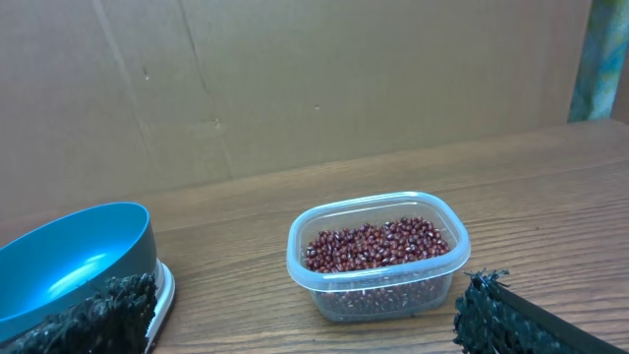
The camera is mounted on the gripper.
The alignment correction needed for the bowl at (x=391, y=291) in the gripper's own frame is 7 cm to the right and 13 cm down.
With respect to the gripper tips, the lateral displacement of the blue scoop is 27 cm to the left.
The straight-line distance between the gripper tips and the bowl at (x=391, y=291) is 19 cm.
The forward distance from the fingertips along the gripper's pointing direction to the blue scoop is 24 cm.
